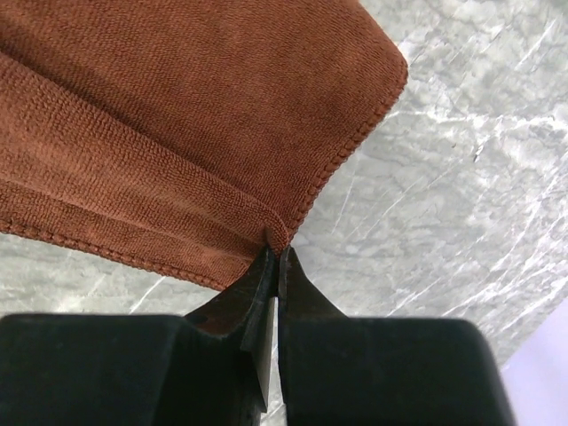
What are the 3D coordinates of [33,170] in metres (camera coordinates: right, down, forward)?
(-0.091, -0.014, 0.122)

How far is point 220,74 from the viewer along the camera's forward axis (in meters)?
0.13

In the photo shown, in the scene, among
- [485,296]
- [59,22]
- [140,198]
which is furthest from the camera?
[485,296]

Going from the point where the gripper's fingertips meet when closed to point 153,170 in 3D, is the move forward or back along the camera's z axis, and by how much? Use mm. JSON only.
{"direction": "back", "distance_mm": 20}

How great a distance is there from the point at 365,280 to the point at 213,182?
0.13 metres

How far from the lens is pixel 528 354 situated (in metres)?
0.40

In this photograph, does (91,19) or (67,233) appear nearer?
(91,19)

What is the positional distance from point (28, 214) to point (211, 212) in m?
0.07

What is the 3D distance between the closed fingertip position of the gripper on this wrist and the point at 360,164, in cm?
6.8

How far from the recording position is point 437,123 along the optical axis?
18.7 centimetres

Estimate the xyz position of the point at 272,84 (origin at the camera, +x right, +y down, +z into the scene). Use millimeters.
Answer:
(-8, -50, 138)

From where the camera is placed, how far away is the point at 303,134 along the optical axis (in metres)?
0.15

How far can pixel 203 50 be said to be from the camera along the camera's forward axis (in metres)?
0.12

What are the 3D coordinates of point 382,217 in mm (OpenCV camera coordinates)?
(54, 4, 207)

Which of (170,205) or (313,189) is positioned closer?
(170,205)

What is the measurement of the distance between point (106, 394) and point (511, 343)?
1.457 feet

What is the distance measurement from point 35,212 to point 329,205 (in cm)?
13.1

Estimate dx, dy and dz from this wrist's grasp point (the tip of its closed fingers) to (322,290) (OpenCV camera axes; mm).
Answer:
(25, 31, 70)

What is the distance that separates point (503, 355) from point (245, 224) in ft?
1.23

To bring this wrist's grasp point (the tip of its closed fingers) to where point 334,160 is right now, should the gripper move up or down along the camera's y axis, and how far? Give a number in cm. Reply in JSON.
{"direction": "up", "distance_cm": 4.1}

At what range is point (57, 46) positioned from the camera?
10.9 centimetres

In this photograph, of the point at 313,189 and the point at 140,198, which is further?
the point at 313,189

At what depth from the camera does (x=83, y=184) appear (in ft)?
0.42

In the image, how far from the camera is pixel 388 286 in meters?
0.24

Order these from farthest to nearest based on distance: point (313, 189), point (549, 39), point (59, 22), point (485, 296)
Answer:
1. point (485, 296)
2. point (549, 39)
3. point (313, 189)
4. point (59, 22)

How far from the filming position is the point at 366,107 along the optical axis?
0.485 ft

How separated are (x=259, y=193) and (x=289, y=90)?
45 mm
